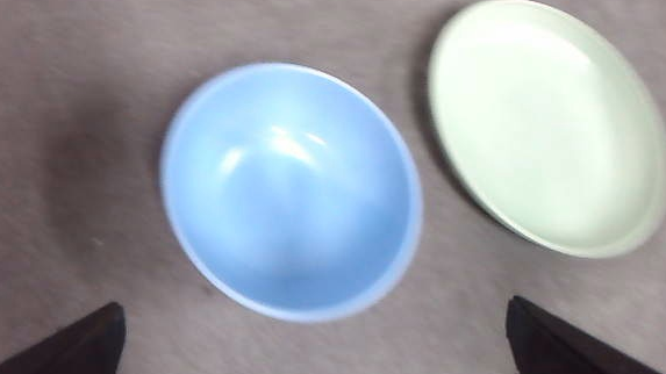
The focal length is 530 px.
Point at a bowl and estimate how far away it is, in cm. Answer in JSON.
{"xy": [292, 191], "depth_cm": 31.4}
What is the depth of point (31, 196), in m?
0.281
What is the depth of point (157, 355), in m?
0.276
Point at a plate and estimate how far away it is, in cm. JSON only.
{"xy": [548, 128], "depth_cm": 40.4}
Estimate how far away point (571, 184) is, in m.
0.395
